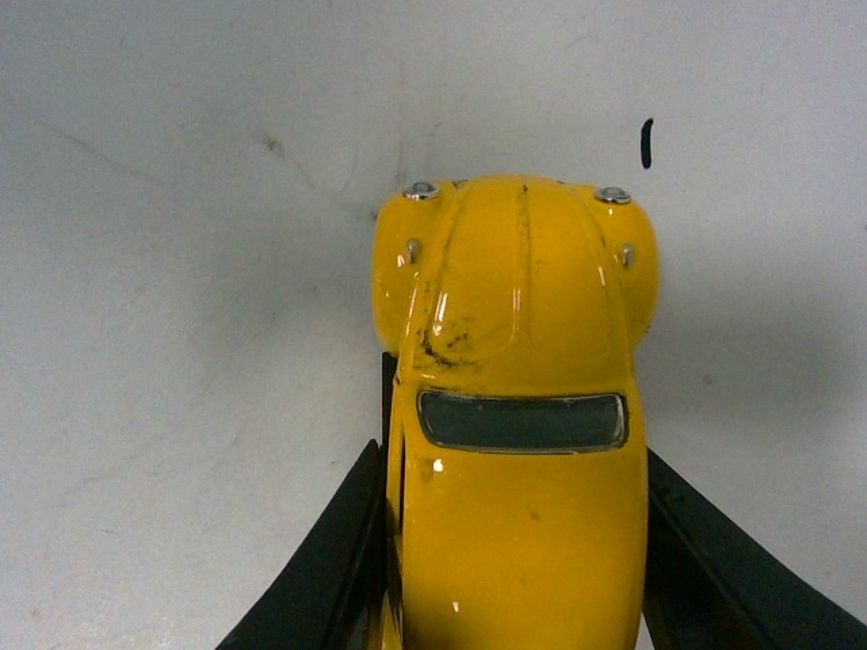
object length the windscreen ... 3 centimeters
